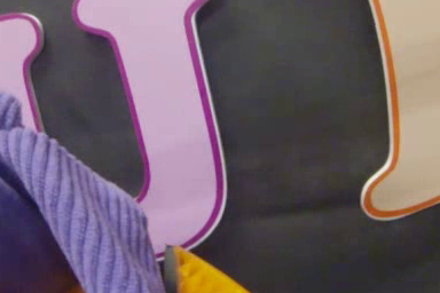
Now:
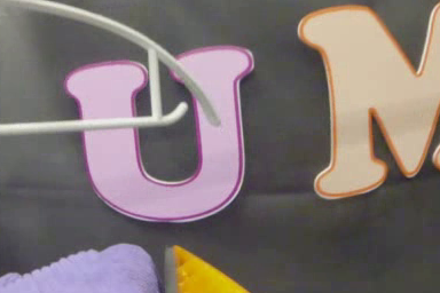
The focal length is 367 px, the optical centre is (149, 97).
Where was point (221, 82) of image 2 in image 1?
[165, 22]
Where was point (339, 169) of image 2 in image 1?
[403, 163]
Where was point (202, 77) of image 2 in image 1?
[130, 17]
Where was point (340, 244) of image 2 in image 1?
[404, 283]
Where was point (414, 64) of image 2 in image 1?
out of view
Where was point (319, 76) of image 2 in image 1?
out of view
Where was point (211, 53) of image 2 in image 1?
out of view
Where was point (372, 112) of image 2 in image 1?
out of view
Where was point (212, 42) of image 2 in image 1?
out of view
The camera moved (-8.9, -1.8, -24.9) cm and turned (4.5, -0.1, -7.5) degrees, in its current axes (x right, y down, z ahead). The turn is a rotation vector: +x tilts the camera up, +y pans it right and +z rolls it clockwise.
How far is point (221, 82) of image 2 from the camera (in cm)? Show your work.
Match in image 1: (165, 22)
Lens distortion: too large to triangulate
Depth by eye ≈ 53.7 cm
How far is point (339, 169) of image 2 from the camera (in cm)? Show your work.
Match in image 1: (403, 163)
Lens distortion: too large to triangulate
Depth by eye ≈ 47.1 cm
